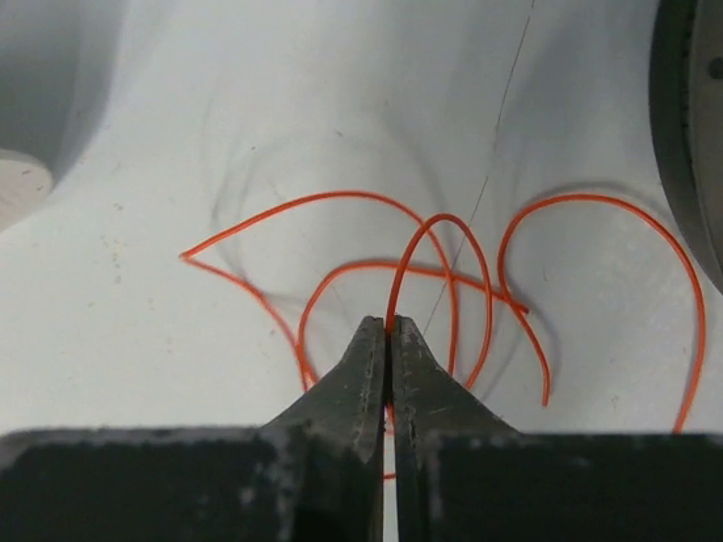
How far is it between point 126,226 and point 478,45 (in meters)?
0.153

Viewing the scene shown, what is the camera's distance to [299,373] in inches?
8.76

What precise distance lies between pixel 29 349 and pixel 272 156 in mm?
163

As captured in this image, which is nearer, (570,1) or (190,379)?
(570,1)

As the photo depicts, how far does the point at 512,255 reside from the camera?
18.0cm

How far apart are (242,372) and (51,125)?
124mm

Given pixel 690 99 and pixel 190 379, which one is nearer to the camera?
pixel 690 99

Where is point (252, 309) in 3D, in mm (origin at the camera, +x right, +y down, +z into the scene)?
(-42, 15, 221)

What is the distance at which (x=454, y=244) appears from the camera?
0.609 ft

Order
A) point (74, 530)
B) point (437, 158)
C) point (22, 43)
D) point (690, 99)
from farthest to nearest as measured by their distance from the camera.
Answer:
1. point (22, 43)
2. point (437, 158)
3. point (690, 99)
4. point (74, 530)

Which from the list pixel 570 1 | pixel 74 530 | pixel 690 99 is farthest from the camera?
pixel 570 1

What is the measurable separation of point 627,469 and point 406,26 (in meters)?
0.163

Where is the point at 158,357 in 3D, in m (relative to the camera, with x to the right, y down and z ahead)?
(-0.087, 0.037, 0.246)

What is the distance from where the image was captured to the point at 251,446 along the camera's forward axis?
0.034 metres

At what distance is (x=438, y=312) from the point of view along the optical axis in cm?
19.5

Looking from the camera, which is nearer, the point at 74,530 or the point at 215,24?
the point at 74,530

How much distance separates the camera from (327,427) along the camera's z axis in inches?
3.06

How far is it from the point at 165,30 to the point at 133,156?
1.93 inches

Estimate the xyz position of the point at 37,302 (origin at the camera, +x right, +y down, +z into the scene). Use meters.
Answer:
(-0.146, 0.014, 0.261)

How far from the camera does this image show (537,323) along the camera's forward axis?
0.184 m

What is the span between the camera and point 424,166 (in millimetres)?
181

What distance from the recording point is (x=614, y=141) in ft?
0.523

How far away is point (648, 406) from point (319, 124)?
0.143 metres
